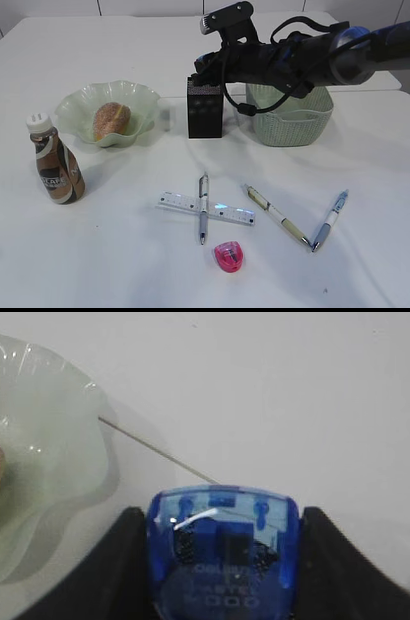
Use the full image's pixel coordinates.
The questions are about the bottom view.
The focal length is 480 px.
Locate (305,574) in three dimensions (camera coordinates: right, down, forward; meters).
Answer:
(0.021, 0.022, 0.104)

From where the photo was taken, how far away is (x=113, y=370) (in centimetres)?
42.5

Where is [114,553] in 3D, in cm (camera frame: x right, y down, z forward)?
(-1.7, 1.7, 9.6)

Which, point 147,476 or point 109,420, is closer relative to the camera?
point 147,476

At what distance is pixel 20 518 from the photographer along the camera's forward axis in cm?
31.0

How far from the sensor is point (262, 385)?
430mm

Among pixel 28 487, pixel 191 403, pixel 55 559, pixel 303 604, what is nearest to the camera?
pixel 303 604

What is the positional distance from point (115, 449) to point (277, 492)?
0.404 ft

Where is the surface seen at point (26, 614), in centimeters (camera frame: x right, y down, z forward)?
(-2.7, 2.2, 7.8)

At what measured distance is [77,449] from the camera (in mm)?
308

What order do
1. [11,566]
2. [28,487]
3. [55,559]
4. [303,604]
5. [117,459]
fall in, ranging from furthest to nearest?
[117,459], [28,487], [55,559], [11,566], [303,604]

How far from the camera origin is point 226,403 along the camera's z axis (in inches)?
16.10

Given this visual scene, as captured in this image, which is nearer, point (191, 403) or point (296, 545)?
point (296, 545)

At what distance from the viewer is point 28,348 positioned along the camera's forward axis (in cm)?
34.6

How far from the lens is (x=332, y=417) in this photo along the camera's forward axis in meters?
0.41

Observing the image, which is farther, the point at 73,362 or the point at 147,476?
the point at 73,362

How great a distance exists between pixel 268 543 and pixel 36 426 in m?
0.27

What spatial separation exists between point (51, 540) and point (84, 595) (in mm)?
240

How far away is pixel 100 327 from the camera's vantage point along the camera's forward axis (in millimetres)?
468

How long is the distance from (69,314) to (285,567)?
1.424ft

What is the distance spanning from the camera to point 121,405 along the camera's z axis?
1.299ft

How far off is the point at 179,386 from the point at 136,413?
51mm

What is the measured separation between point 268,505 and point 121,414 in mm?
294
